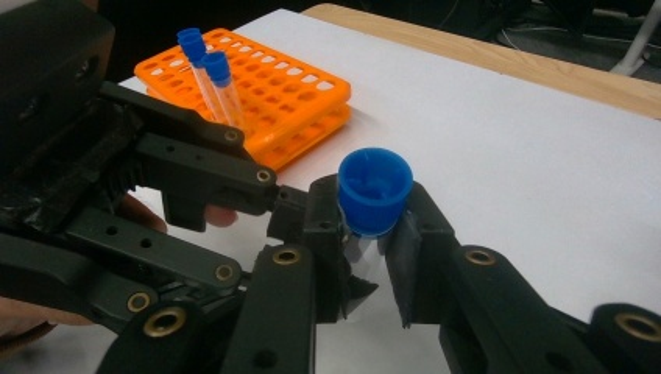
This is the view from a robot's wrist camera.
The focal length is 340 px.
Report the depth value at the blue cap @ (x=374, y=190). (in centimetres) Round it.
10 cm

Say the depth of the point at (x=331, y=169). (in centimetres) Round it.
30 cm

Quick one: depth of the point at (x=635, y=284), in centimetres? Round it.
20 cm

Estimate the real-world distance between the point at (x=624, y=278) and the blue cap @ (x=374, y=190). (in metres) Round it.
0.20 m

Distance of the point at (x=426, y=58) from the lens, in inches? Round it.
16 in

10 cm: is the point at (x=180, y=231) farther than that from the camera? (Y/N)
Y

